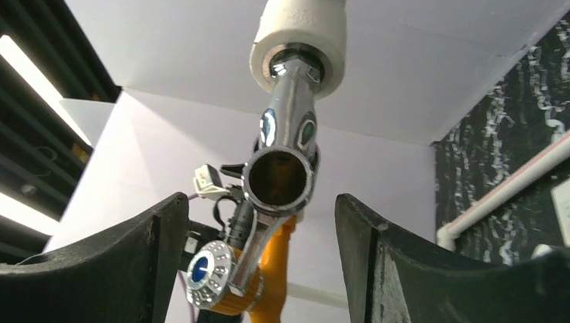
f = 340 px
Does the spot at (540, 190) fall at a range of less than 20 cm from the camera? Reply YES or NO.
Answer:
NO.
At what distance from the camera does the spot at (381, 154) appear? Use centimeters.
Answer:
97.5 cm.
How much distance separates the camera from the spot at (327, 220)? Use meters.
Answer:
0.879 m.
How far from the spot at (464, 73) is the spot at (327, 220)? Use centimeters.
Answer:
46.2 cm.
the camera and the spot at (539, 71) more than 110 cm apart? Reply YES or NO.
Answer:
NO.
